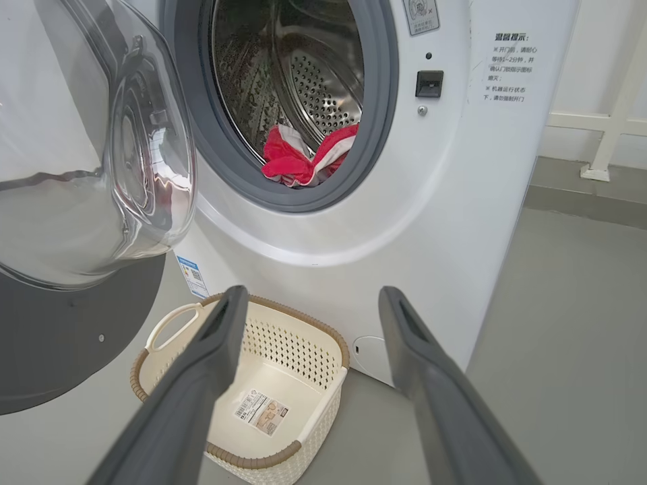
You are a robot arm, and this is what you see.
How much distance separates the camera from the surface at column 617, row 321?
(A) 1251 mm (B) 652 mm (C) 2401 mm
(B)
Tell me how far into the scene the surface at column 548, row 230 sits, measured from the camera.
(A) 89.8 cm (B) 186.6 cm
(A)
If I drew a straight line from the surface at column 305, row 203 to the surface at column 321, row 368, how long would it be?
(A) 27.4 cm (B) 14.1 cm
(A)
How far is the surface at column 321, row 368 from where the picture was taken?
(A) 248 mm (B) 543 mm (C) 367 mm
(B)
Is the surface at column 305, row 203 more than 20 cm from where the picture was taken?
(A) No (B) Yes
(B)
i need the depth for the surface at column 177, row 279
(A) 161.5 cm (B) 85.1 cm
(B)
